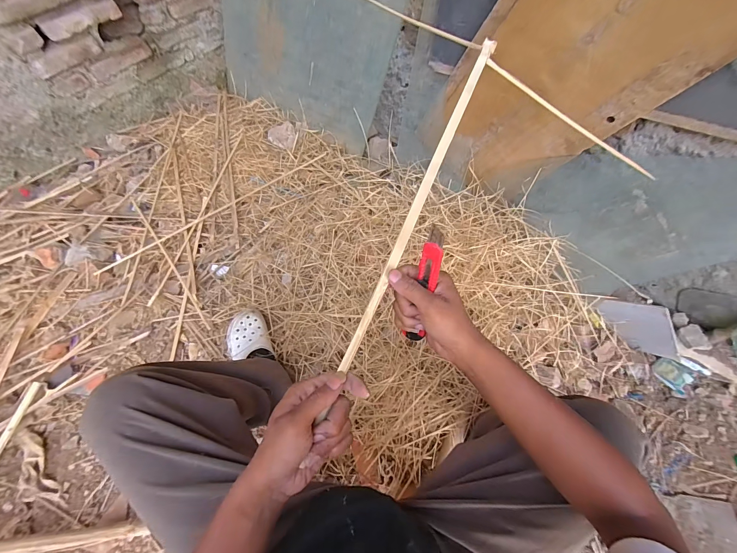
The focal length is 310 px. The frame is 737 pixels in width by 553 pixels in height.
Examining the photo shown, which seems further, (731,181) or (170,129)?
(170,129)

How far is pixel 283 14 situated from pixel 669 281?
56.04 inches

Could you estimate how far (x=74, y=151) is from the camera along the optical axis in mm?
1101

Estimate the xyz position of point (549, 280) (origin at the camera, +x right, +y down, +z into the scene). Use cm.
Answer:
(52.0, 1.2, 89.2)

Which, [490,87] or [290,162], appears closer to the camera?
[490,87]

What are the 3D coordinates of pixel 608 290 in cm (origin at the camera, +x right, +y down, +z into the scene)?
(66.4, 4.0, 86.2)

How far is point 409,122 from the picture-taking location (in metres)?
1.081

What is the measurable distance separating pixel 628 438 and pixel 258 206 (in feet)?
3.424

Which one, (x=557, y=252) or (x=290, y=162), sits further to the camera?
(x=290, y=162)

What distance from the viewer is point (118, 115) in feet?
3.741

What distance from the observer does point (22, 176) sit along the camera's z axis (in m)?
1.031

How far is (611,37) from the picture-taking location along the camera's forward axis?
2.057 feet

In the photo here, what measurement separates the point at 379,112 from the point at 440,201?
0.444 m

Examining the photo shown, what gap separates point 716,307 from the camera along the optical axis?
2.791ft

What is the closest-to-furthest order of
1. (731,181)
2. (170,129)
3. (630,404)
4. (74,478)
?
1. (731,181)
2. (74,478)
3. (630,404)
4. (170,129)

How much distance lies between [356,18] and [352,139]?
0.343m

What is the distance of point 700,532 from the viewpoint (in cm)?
72.5

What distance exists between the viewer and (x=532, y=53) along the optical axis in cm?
73.1

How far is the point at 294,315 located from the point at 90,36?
108.5cm

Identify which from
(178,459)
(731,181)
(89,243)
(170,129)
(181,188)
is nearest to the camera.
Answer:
(178,459)

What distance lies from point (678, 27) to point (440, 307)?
28.40 inches

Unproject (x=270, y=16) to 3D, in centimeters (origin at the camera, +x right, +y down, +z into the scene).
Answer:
(-32.5, -86.0, 102.8)

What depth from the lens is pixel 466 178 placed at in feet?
3.459
